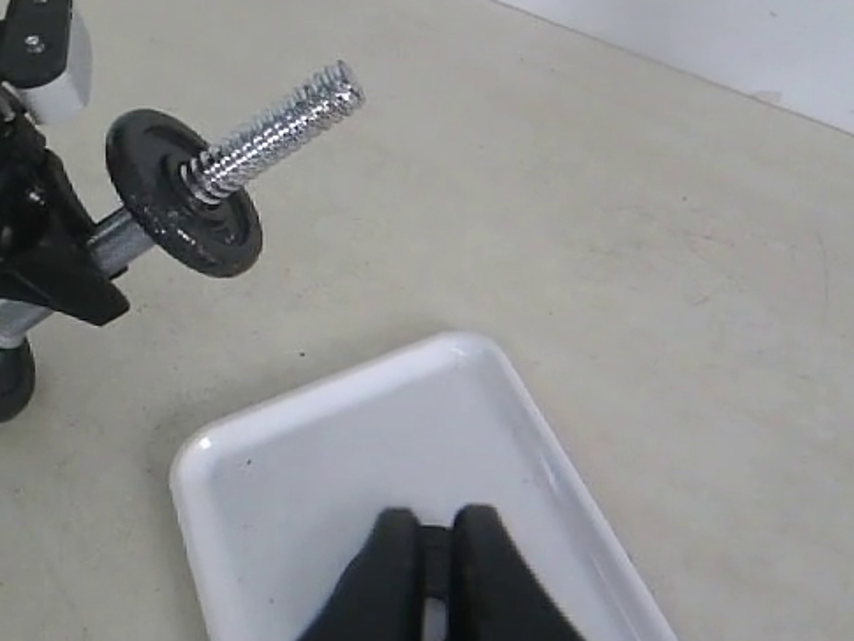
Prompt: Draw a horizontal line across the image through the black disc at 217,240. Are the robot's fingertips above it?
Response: no

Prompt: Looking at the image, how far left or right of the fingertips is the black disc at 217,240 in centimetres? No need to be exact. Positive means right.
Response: -9

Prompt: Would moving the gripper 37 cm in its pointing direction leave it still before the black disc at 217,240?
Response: no

